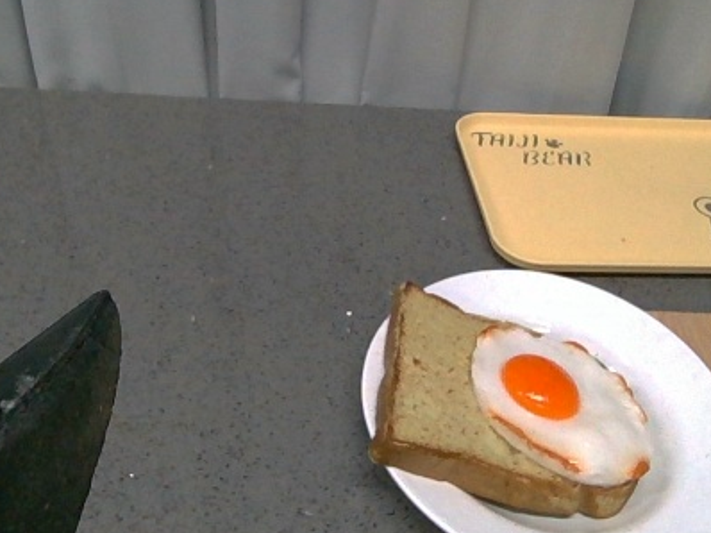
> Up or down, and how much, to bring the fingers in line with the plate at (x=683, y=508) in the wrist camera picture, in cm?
24.4 centimeters down
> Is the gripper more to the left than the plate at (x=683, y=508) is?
Yep
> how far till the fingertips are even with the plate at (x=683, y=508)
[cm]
14.3 centimeters
